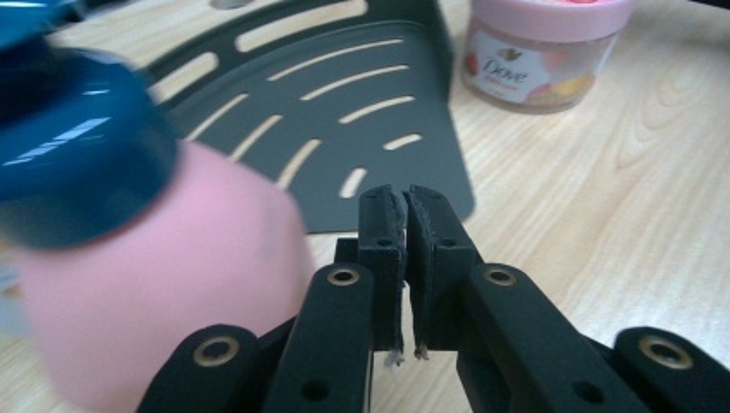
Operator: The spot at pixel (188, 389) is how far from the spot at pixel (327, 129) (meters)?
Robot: It comes to 0.215 m.
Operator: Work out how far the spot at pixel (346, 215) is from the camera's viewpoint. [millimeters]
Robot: 206 mm from the camera.
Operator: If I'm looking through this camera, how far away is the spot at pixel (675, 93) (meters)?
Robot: It's about 0.255 m away.
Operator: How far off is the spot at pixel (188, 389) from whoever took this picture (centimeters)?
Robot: I'd estimate 5.0 cm.
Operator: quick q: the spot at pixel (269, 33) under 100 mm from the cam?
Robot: No.
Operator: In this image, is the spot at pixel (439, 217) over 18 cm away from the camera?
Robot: No.
